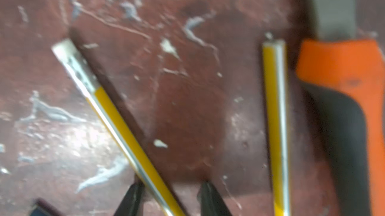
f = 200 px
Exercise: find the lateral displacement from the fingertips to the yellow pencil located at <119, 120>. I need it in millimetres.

22 millimetres to the left

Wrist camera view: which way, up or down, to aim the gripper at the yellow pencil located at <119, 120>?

up

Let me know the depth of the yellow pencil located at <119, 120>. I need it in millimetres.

84 millimetres

